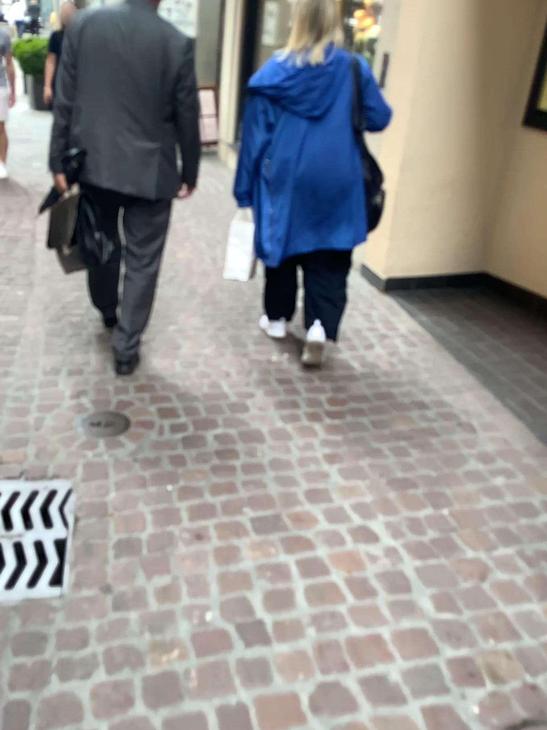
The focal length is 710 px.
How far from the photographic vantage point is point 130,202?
287cm

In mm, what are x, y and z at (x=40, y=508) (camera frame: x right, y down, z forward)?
(-716, 440, 2193)

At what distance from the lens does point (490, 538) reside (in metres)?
2.17

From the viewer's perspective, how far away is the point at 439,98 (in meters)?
3.99

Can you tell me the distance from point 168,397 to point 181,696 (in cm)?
145

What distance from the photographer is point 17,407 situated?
2.73m

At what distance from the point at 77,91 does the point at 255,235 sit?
2.97ft

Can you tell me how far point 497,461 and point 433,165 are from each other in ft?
7.16

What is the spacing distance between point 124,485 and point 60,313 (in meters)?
1.63

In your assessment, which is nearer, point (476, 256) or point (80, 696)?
point (80, 696)

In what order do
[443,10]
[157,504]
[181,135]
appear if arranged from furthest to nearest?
[443,10]
[181,135]
[157,504]

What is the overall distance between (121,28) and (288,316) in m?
1.52

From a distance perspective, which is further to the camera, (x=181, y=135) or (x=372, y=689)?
(x=181, y=135)

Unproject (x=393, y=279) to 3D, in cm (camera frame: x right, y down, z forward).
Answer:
(75, -53, 440)

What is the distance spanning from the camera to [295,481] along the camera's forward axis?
241cm

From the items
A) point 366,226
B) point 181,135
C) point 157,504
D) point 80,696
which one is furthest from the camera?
point 366,226

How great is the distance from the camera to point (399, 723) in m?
1.55

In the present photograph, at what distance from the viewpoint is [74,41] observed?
2639mm

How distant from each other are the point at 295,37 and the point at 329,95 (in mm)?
255

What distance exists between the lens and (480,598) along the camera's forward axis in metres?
1.92

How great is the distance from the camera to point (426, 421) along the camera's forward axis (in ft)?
9.31

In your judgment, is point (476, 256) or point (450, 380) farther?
point (476, 256)

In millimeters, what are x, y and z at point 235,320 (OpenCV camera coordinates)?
(-202, -236, 3725)
